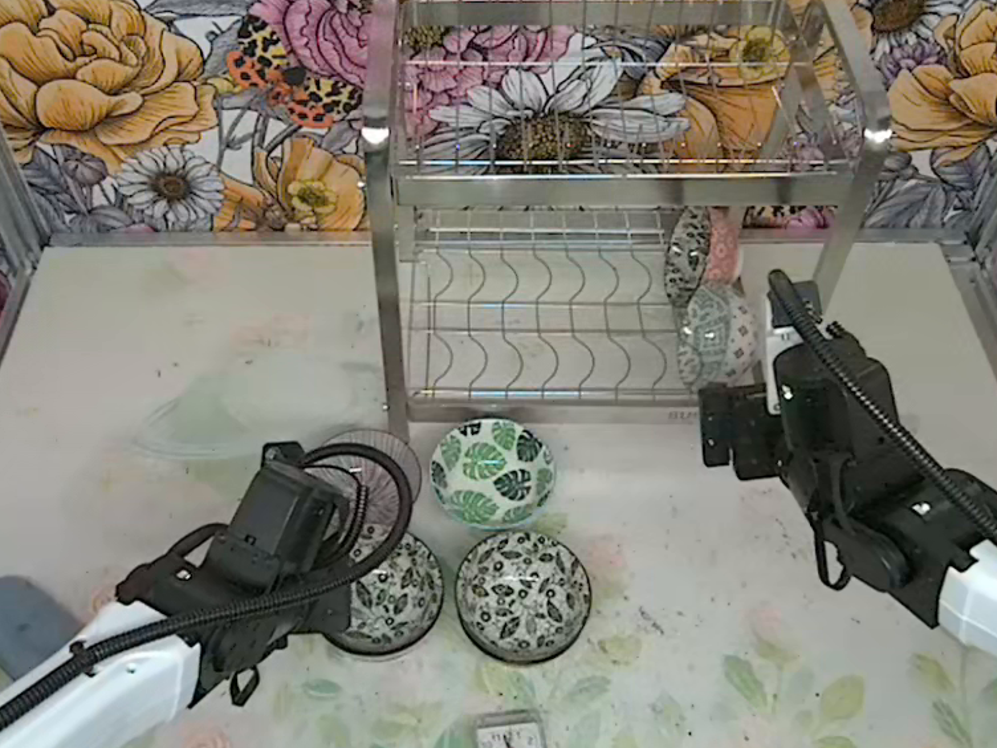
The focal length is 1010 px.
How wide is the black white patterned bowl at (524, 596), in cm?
12.1
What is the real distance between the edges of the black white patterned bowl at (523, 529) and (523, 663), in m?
0.114
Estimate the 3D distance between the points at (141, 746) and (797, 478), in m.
0.585
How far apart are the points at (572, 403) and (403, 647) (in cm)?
31.1
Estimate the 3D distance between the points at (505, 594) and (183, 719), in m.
0.297
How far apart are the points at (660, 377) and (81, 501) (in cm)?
59.6
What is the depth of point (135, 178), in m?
1.198
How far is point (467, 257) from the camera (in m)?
1.161
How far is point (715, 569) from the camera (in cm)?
96.2
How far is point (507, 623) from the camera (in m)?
0.890
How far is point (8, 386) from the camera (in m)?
1.087
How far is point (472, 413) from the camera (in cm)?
102.0
